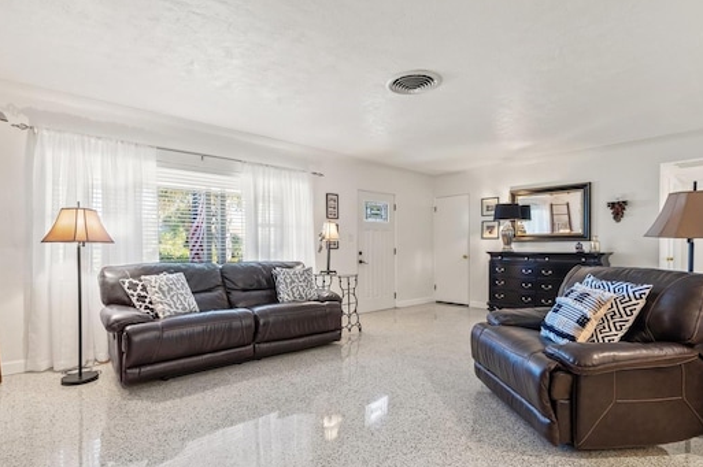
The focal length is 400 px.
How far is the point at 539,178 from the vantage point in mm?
5910

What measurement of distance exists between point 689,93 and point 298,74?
3355 mm

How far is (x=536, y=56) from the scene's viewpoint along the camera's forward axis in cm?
282

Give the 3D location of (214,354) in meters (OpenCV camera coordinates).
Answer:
(-1.14, 1.01, 3.24)

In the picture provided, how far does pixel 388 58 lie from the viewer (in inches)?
111

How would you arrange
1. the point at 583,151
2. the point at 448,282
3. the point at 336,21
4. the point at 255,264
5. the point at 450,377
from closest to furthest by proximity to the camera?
the point at 336,21, the point at 450,377, the point at 255,264, the point at 583,151, the point at 448,282

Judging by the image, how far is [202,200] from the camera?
14.6ft

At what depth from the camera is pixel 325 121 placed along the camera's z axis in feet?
13.8

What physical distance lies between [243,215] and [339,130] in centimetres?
150

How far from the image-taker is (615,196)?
17.0 ft

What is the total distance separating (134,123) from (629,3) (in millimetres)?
4073

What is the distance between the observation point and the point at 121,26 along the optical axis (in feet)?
8.00

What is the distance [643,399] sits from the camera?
191cm

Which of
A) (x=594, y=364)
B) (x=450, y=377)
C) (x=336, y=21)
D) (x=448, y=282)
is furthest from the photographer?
(x=448, y=282)

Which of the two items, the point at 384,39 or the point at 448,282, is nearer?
the point at 384,39

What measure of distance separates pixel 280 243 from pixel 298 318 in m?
1.40

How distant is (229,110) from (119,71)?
3.33 feet

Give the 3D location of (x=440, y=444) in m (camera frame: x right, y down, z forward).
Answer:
(0.47, 1.12, 2.05)

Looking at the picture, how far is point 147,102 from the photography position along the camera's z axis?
12.1ft

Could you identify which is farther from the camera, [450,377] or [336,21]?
[450,377]

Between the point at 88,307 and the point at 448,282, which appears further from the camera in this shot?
the point at 448,282

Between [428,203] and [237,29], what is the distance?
205 inches

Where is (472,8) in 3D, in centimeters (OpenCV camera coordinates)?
(67, -124, 227)
